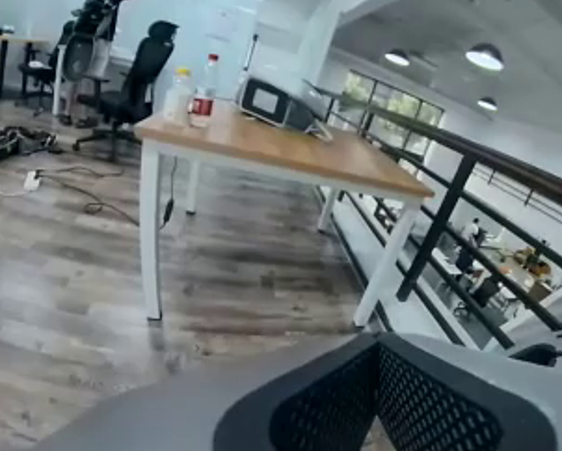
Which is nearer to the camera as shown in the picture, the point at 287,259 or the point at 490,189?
the point at 287,259

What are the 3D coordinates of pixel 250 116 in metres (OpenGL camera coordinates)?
(-0.158, 0.493, -1.277)

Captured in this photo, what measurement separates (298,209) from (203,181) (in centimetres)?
82.9

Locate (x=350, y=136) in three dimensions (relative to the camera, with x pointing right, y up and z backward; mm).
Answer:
(382, 508, -1528)

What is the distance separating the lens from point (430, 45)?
5.072 meters

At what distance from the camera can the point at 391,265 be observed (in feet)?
3.786

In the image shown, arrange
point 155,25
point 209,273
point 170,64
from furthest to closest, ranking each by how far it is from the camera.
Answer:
point 170,64, point 155,25, point 209,273

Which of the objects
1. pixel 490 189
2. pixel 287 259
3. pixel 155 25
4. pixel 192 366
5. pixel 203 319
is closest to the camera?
pixel 192 366

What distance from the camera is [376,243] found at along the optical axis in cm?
188.7

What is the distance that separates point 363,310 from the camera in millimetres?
1301

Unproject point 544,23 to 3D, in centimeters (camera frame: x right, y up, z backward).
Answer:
(391.8, 324.8, -242.0)

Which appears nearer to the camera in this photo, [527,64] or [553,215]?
[527,64]

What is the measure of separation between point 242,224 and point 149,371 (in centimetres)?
115.9

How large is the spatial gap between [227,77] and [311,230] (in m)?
2.860

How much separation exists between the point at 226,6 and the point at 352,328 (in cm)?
412.7

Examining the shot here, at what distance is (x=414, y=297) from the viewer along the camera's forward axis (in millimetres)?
1469

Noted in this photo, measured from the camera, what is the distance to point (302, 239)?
6.503ft

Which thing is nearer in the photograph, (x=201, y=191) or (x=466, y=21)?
(x=201, y=191)

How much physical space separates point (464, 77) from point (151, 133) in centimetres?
756.8

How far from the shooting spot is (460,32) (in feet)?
14.029

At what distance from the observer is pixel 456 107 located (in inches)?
236.14

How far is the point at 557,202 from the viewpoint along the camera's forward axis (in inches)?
23.99

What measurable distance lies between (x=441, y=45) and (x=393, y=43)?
1.194 meters
